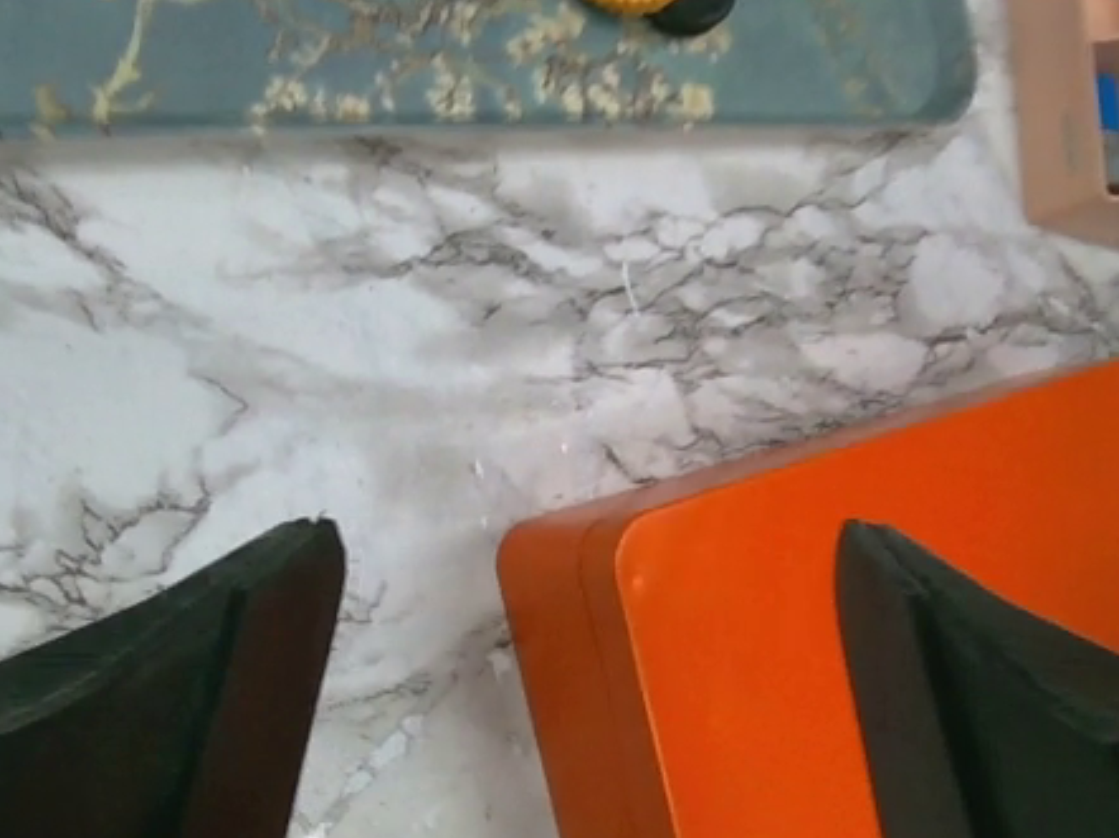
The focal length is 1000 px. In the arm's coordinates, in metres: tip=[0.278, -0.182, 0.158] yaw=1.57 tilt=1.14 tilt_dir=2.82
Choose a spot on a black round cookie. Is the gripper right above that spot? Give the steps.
Black round cookie: at (705, 3)
Spot straight below the gripper: (287, 563)
Gap right in the image ≈ 0.134 m
Gap up in the image ≈ 0.205 m
Image right, in the arm's axes = (cos(yaw), sin(yaw)) = (cos(1.57), sin(1.57)) = (0.001, 1.000)
Image up, in the arm's axes = (-sin(yaw), cos(yaw)) = (-1.000, 0.001)
Move = gap right × image right + gap up × image up = 0.134 × (0.001, 1.000) + 0.205 × (-1.000, 0.001) = (-0.205, 0.134) m
Goal = tip + move = (0.278, -0.182) + (-0.205, 0.134) = (0.073, -0.048) m
Distance to move = √((-0.205)² + 0.134²) = 0.245 m
Lined up (within 0.02 m)? 0.245 ≥ 0.02, so no
